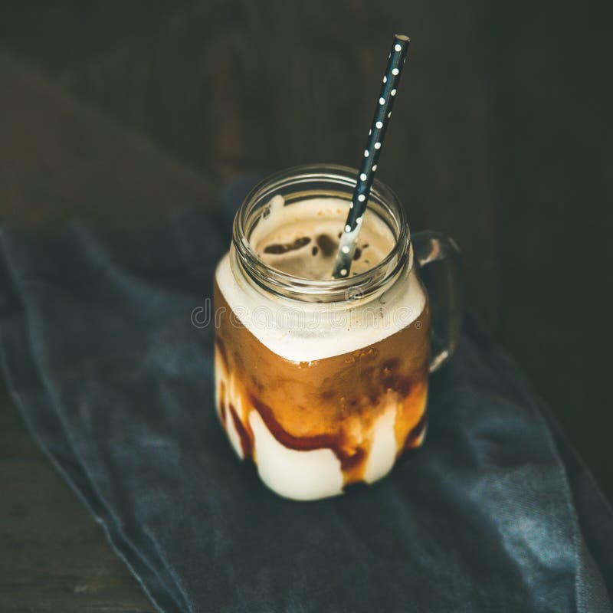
In this picture, how far from the camera is the glass jar handle? Report lengths in cm.
About 54.6 centimeters.
Please report the distance between the lens and the iced coffee drink. Report lengths in cm.
Around 46.6 centimeters.
From the camera, how far is the jar rim? Report lengths in cm.
45.2 centimeters.
